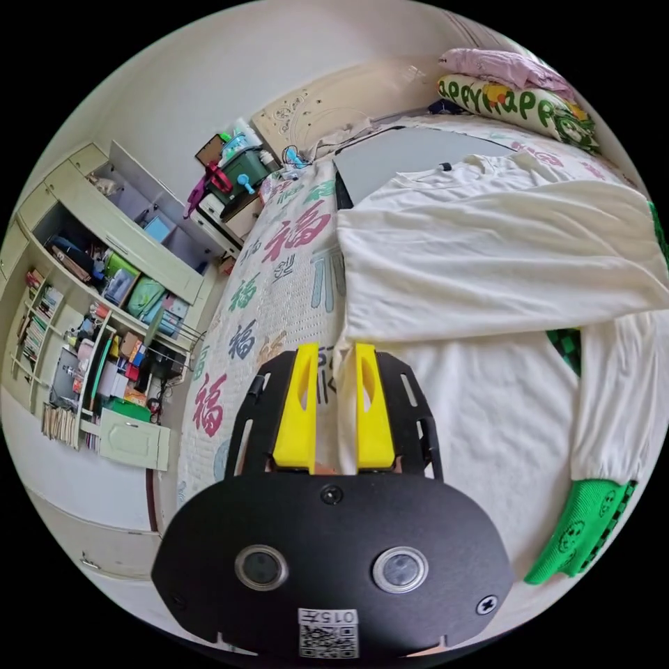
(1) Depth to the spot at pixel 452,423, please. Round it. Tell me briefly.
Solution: Measured from the camera, the spot at pixel 452,423 is 17 centimeters away.
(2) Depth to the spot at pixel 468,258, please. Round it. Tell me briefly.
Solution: Measured from the camera, the spot at pixel 468,258 is 25 centimeters away.
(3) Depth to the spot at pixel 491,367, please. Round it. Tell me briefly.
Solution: Measured from the camera, the spot at pixel 491,367 is 16 centimeters away.
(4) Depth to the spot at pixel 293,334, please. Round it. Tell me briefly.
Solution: Measured from the camera, the spot at pixel 293,334 is 39 centimeters away.
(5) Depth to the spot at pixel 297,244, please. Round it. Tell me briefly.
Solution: Measured from the camera, the spot at pixel 297,244 is 58 centimeters away.
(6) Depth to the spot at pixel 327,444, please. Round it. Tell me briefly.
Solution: Measured from the camera, the spot at pixel 327,444 is 27 centimeters away.
